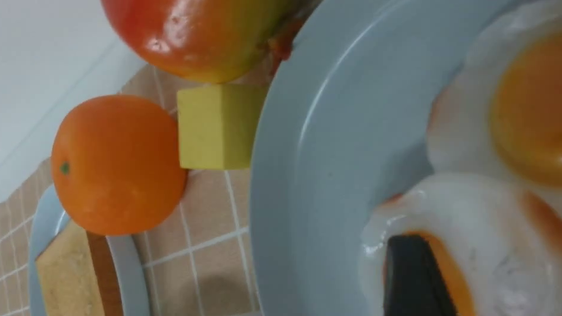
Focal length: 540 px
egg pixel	(511, 256)
